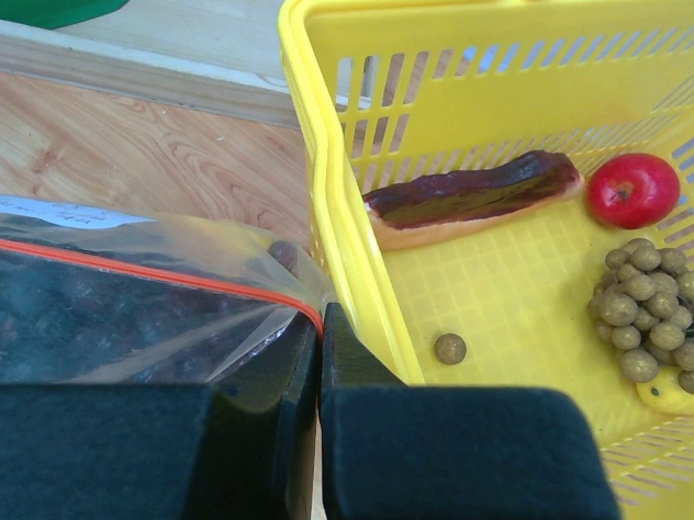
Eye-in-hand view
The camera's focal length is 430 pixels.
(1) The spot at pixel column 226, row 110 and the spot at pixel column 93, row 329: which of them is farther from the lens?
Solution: the spot at pixel column 226, row 110
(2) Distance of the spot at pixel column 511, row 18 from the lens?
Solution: 23.2cm
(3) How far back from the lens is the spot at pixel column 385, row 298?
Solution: 15.3cm
